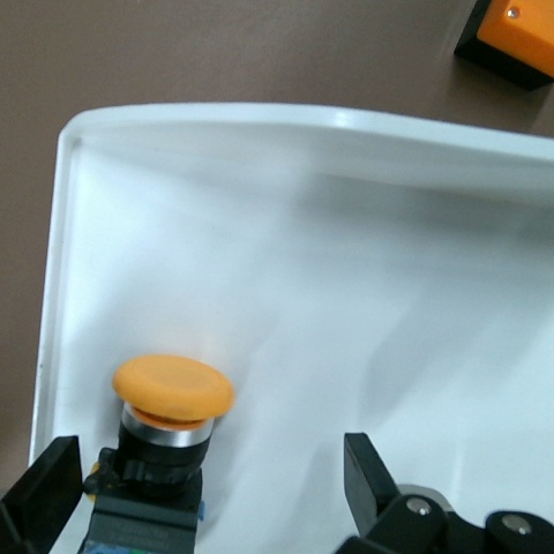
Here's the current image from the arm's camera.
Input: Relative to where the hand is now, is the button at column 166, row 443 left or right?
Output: left
